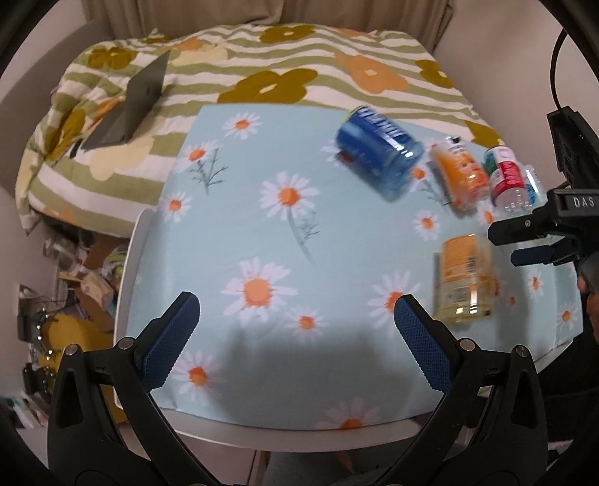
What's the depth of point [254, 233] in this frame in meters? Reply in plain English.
Roughly 0.223 m from the viewpoint.

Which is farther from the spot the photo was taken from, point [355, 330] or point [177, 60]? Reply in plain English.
Point [177, 60] lies farther out.

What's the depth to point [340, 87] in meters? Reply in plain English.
Somewhere near 0.585 m.

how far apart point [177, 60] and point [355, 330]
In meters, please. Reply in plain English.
About 1.046 m apart.

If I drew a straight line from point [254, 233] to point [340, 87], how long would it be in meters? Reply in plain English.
About 0.583 m.

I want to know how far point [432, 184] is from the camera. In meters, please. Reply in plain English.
Looks like 0.264 m.

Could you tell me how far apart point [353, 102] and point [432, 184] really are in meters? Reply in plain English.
Roughly 0.432 m in a straight line.

